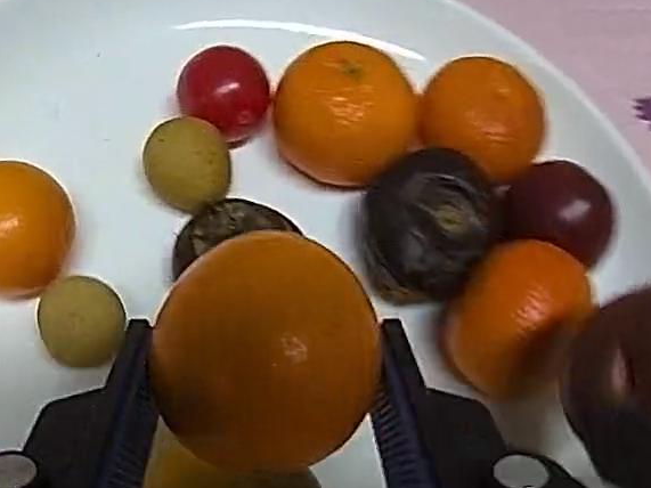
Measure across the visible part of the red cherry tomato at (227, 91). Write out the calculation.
Actual size ~ 3.0 cm
Edges: (185, 65), (267, 116)
Size in pixels = sqrt((267 - 185)**2 + (116 - 65)**2) = 97 px
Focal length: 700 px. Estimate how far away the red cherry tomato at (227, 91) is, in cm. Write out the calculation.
Distance from the camera = focal length * actual size / size in pixels = 700 * 3.0 / 97 = 21.6 cm
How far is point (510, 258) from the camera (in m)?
0.171
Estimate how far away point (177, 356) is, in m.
0.100
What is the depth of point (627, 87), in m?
0.285
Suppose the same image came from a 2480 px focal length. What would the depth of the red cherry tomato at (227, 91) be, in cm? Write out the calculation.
Distance from the camera = focal length * actual size / size in pixels = 2480 * 3.0 / 97 = 76.7 cm
